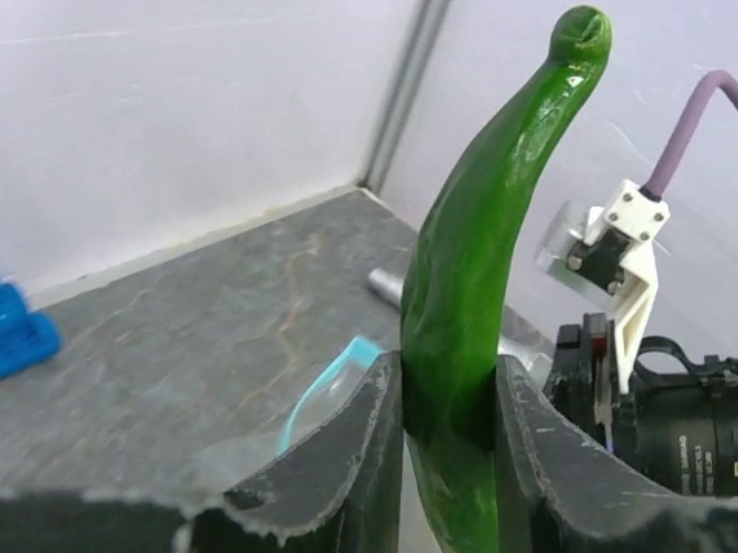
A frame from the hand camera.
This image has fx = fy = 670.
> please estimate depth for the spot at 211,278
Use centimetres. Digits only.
71.0
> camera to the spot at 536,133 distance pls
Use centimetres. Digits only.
11.6
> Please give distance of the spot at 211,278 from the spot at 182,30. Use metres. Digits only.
0.243
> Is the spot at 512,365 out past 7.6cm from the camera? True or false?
true
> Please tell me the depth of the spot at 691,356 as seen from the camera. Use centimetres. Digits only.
70.8
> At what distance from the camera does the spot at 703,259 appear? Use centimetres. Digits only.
66.4
